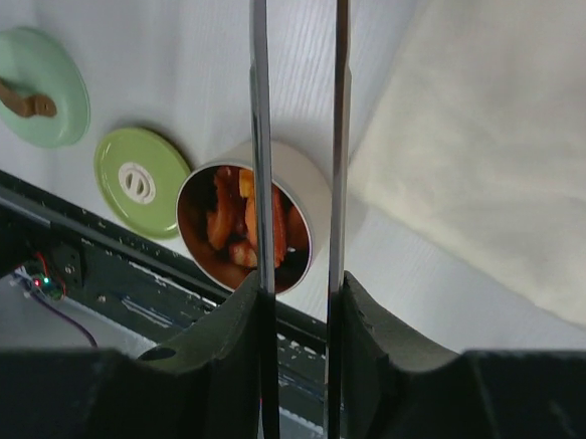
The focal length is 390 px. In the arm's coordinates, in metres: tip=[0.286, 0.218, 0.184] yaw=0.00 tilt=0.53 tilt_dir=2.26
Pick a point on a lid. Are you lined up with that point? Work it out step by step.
Lid: at (37, 93)
Going straight down, the gripper lands at: (380, 159)
Gap right in the image ~ -0.312 m
Gap up in the image ~ 0.031 m
Image right, in the arm's axes = (cos(yaw), sin(yaw)) = (cos(0.00), sin(0.00)) = (1.000, 0.000)
Image up, in the arm's axes = (-sin(yaw), cos(yaw)) = (0.000, 1.000)
Move = gap right * image right + gap up * image up = -0.312 * (1.000, 0.000) + 0.031 * (0.000, 1.000) = (-0.312, 0.031) m
Target = tip + move = (0.286, 0.218) + (-0.312, 0.031) = (-0.026, 0.249) m
Distance to move = sqrt((-0.312)**2 + 0.031**2) = 0.314 m
Lined up (within 0.02 m)? 0.314 >= 0.02, so no
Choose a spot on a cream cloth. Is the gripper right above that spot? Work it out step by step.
Cream cloth: at (493, 149)
Going straight down, the gripper lands at: (380, 159)
Gap right in the image ~ 0.071 m
Gap up in the image ~ 0.014 m
Image right, in the arm's axes = (cos(yaw), sin(yaw)) = (cos(0.00), sin(0.00)) = (1.000, 0.000)
Image up, in the arm's axes = (-sin(yaw), cos(yaw)) = (0.000, 1.000)
Move = gap right * image right + gap up * image up = 0.071 * (1.000, 0.000) + 0.014 * (0.000, 1.000) = (0.071, 0.014) m
Target = tip + move = (0.286, 0.218) + (0.071, 0.014) = (0.357, 0.232) m
Distance to move = sqrt(0.071**2 + 0.014**2) = 0.072 m
Lined up (within 0.02 m)? 0.072 >= 0.02, so no
